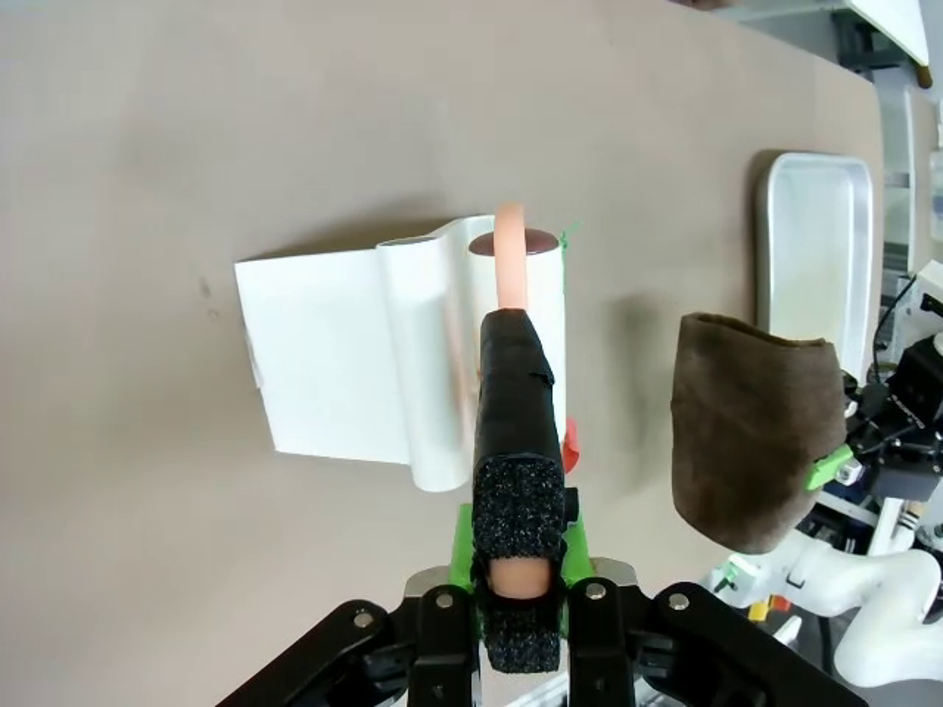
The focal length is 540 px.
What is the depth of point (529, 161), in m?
0.312
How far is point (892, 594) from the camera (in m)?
0.576
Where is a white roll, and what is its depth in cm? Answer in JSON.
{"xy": [420, 287], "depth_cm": 20.0}
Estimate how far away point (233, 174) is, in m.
0.231
